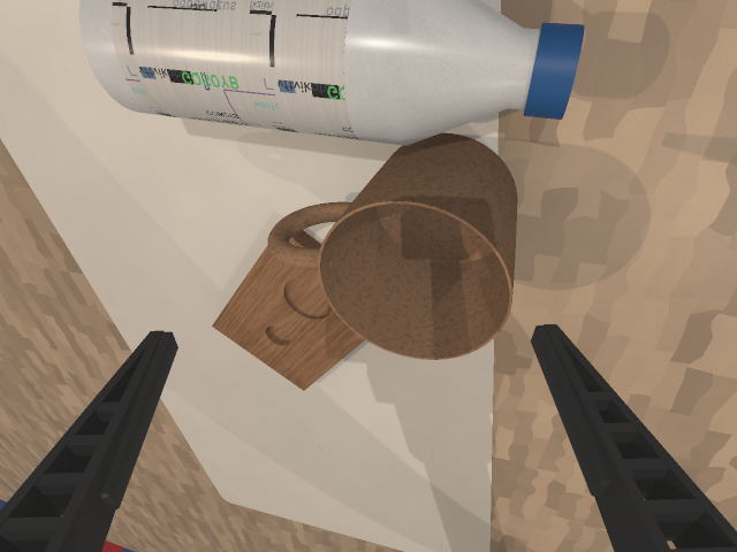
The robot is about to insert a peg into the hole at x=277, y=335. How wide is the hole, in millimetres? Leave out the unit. 19
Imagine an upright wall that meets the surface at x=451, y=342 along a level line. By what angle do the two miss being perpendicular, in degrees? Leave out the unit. 88
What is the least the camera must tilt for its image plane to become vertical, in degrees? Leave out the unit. 48
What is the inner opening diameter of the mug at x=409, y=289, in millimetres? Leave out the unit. 75
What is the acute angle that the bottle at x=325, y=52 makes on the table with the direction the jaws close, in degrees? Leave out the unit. 1
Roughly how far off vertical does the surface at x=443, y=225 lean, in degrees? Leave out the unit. 90
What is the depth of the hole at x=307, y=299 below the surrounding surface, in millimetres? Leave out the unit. 3
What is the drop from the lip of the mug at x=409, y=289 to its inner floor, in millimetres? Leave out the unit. 67
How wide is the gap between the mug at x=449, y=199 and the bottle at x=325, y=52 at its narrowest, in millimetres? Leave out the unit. 7
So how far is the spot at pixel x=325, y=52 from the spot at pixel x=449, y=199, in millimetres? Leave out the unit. 64
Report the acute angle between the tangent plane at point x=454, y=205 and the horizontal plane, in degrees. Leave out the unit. 88
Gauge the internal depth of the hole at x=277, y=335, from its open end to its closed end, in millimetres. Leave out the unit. 5
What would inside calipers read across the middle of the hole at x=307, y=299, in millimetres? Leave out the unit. 34
